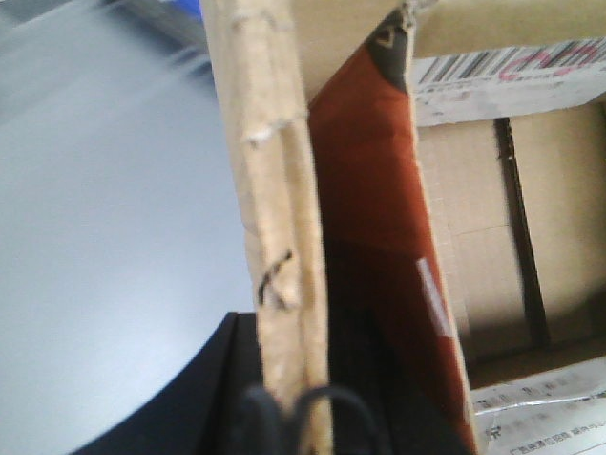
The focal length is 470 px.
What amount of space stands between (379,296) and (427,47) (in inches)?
2.72

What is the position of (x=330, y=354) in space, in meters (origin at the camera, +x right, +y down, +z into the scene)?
(0.005, 0.022, 0.082)

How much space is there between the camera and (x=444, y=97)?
180 mm

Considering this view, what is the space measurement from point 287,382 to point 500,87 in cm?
15.4

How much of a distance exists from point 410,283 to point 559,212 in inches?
8.04

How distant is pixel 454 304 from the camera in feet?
0.85

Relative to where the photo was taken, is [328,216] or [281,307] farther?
[328,216]

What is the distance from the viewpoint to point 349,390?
7.5cm

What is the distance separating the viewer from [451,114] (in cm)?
22.0

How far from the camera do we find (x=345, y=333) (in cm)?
8.7

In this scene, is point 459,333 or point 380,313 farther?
point 459,333

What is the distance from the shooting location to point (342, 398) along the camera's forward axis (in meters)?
0.07

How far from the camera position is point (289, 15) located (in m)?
0.07

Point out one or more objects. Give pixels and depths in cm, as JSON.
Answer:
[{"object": "barcode label", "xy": [512, 75], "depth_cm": 16.4}]

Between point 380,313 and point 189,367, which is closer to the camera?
point 189,367

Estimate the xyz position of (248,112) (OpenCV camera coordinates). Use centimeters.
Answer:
(-0.8, -1.6, 6.5)

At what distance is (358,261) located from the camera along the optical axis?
12.7 centimetres

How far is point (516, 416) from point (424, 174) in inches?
4.83
